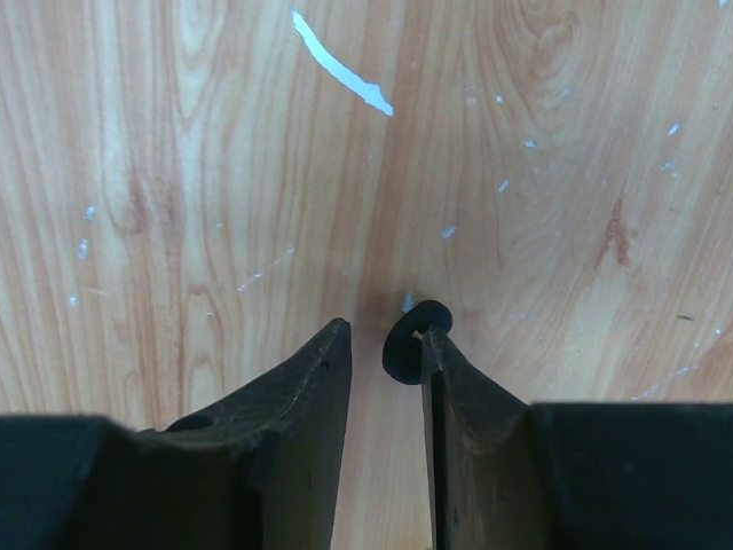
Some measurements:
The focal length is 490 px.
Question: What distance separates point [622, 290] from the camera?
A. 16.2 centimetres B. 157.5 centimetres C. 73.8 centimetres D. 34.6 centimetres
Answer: A

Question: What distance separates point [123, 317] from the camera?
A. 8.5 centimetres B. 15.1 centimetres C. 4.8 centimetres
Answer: B

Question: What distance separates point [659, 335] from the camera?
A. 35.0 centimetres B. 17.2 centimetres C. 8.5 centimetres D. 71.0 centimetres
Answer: B

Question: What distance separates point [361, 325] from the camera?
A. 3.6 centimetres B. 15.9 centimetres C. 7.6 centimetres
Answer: B

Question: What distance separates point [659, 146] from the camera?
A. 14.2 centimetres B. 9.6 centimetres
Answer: A

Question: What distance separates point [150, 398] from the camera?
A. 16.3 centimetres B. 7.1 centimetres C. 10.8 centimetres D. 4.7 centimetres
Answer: A

